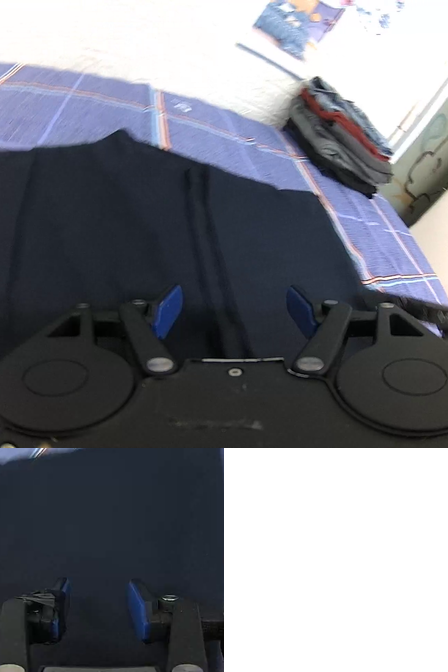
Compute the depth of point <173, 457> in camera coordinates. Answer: It's 25.1 centimetres away.
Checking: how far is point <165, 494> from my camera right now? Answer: About 21.4 centimetres.
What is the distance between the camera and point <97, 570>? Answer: Maybe 18.8 centimetres.
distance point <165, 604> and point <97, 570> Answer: Somewhere around 9.6 centimetres.
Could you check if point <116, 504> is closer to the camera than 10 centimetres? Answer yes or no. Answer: no
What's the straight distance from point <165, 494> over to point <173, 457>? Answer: They're about 5.8 centimetres apart.
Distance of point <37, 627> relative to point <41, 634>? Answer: Approximately 0.3 centimetres.
